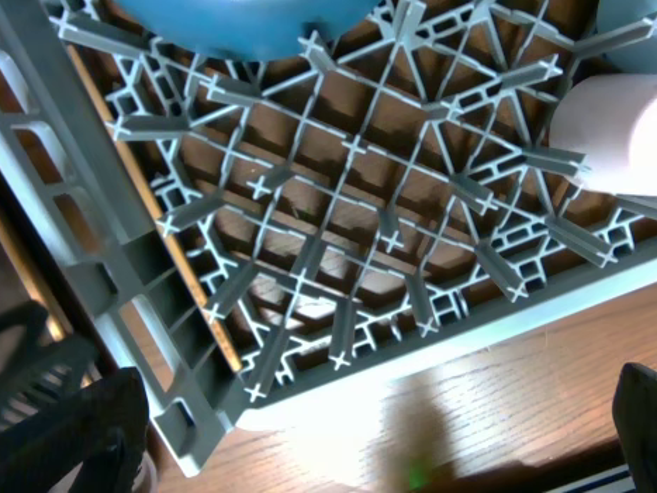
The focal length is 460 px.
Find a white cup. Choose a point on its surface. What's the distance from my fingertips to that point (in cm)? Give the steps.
Where the fingertips would meet: pixel (381, 405), depth ~ 9.5 cm
White cup: pixel (654, 126), depth ~ 21.6 cm
Forward = object depth - fingertip depth = 21.6 - 9.5 = 12.1 cm
Right of the fingertips ~ 13.0 cm
Down from the fingertips ~ -8.8 cm
Distance = sqrt(forward**2 + right**2 + down**2) = sqrt(12.1**2 + 13.0**2 + (-8.8)**2) = 19.8 cm
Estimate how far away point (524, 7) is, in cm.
29.2
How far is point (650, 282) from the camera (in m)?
0.32
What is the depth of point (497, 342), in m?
0.36
